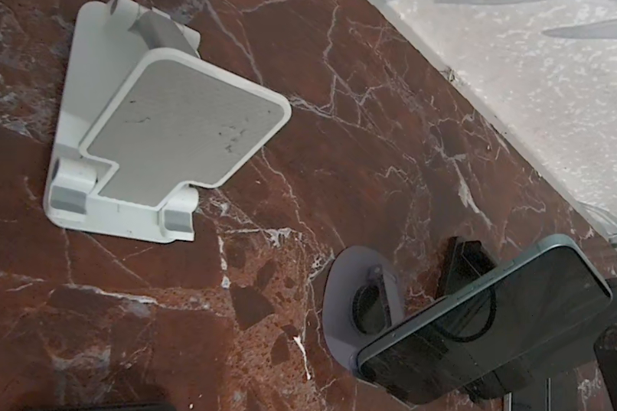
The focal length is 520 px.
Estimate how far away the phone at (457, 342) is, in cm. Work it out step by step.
True span: about 14.4 cm
Endpoints: (384, 386), (591, 265)
Span in pixels = sqrt((591 - 384)^2 + (386 - 265)^2) = 240 px
Distance from the camera = focal length * true span / span in pixels = 520 * 14.4 / 240 = 31.2 cm
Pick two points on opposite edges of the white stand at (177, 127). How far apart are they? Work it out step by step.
True span: about 10.0 cm
Endpoints: (61, 106), (264, 143)
Span in pixels = sqrt((264 - 61)^2 + (143 - 106)^2) = 206 px
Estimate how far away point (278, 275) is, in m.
0.322
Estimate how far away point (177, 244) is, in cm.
27.8
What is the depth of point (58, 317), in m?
0.230
